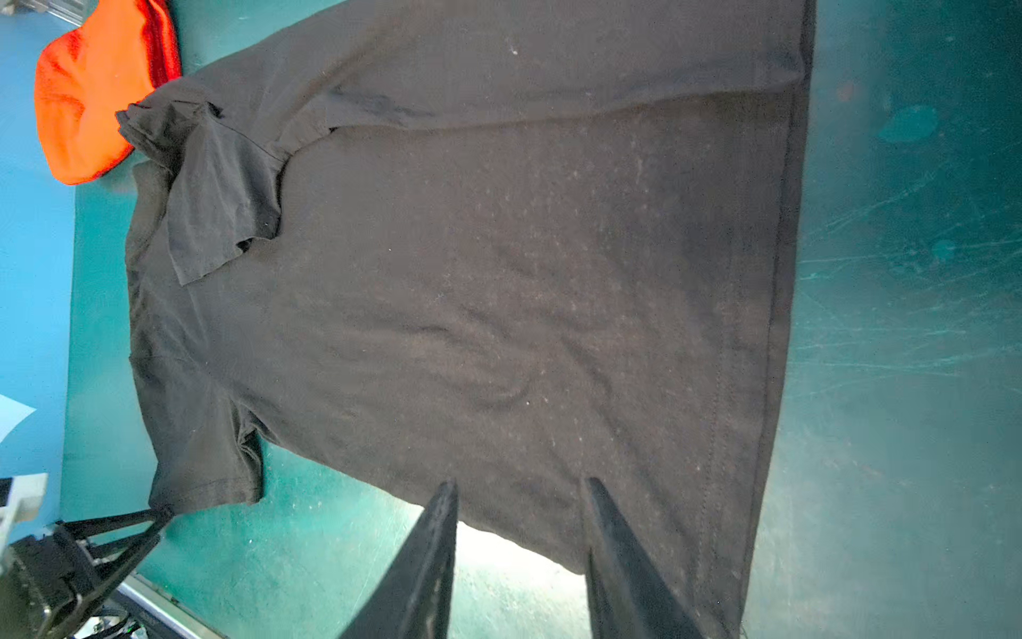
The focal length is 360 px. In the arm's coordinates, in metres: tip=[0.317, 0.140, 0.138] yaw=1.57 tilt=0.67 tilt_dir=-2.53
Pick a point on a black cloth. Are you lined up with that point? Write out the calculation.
Black cloth: at (463, 231)
Spot straight below the gripper: (597, 406)
Error right in the image ≈ -0.089 m
Error up in the image ≈ 0.105 m
Image right, in the arm's axes = (cos(yaw), sin(yaw)) = (cos(1.57), sin(1.57)) = (0.001, 1.000)
Image up, in the arm's axes = (-sin(yaw), cos(yaw)) = (-1.000, 0.001)
Move = error right × image right + error up × image up = -0.089 × (0.001, 1.000) + 0.105 × (-1.000, 0.001) = (-0.105, -0.089) m
New position = tip + move = (0.317, 0.140) + (-0.105, -0.089) = (0.212, 0.051) m
Length of the move = √((-0.105)² + (-0.089)²) = 0.138 m
Lined up (within 0.02 m)? 0.138 ≥ 0.02, so no
